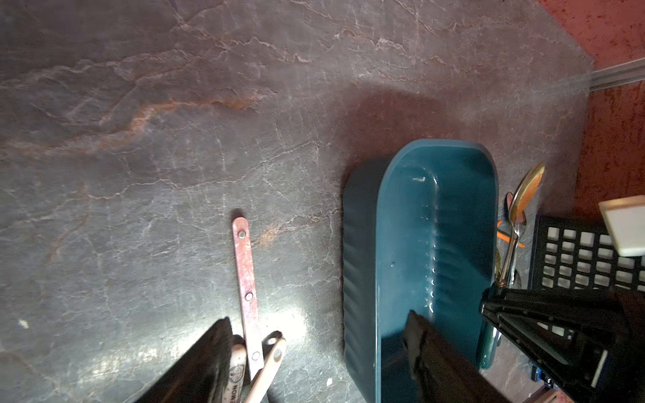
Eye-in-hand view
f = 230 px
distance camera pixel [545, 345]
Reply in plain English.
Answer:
Around 0.179 m.
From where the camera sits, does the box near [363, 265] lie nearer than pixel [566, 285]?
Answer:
Yes
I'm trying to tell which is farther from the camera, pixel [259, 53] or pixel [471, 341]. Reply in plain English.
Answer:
Pixel [471, 341], I'd say.
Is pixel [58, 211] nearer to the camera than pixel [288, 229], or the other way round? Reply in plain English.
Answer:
It looks like pixel [58, 211] is nearer.
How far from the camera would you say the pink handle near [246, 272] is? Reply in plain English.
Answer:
0.173 m from the camera.
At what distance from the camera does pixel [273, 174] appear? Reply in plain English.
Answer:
Its depth is about 0.187 m.
